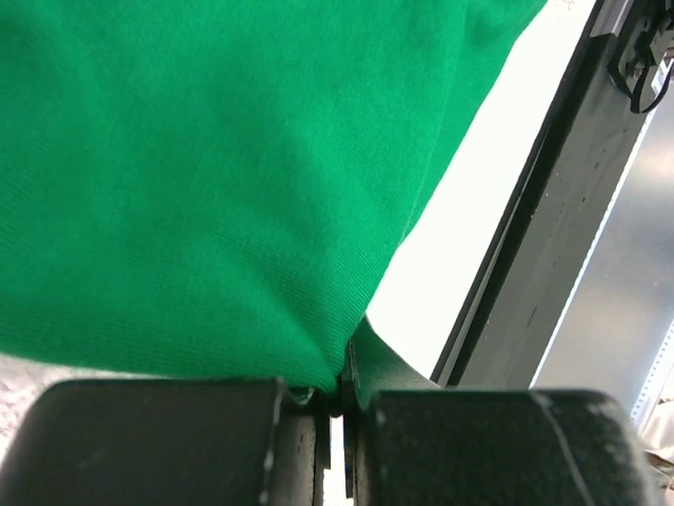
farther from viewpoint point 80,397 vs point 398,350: Point 398,350.
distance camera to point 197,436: 1.2 inches.
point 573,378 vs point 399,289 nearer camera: Point 399,289.
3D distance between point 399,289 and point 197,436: 10.5 inches.
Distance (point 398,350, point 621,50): 12.9 inches.
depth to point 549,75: 12.8 inches.
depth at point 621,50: 14.1 inches.
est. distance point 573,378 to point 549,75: 13.6 inches.
